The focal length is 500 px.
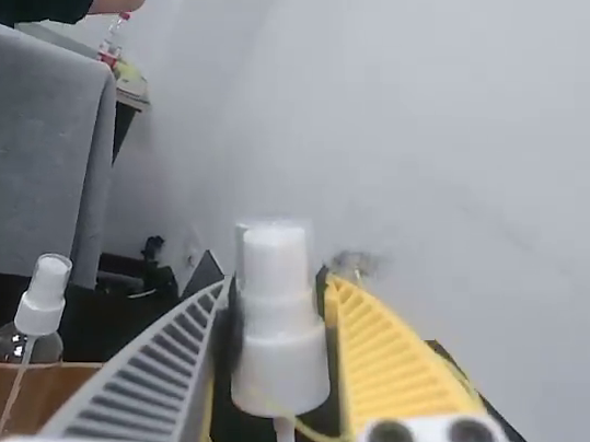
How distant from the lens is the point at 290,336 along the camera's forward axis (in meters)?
0.12

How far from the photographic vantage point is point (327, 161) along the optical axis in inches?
47.03

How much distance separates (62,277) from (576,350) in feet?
2.37

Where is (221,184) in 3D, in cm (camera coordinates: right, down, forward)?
(-22.8, -11.4, 153.9)

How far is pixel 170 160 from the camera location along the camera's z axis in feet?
5.80

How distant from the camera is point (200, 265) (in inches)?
60.44

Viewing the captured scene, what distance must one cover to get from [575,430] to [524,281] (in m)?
0.22

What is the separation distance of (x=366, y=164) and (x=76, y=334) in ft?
2.50

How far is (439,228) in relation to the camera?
3.060 ft

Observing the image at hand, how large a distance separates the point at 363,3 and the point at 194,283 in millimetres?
936

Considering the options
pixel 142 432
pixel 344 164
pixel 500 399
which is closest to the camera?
pixel 142 432

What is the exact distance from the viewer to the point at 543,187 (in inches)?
31.57

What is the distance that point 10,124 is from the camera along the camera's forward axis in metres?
0.52

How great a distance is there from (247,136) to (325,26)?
386 millimetres

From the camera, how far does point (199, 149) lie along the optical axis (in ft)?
5.45

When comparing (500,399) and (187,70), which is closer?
(500,399)

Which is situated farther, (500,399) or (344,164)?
(344,164)

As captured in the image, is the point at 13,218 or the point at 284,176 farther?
the point at 284,176

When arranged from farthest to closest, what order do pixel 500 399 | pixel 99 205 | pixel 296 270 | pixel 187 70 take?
pixel 187 70 → pixel 500 399 → pixel 99 205 → pixel 296 270

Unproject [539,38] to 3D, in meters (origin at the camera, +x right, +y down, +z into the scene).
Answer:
(0.426, -0.318, 0.854)

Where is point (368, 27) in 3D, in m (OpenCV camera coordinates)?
(0.176, -0.464, 1.175)

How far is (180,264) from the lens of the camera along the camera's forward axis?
1.64m
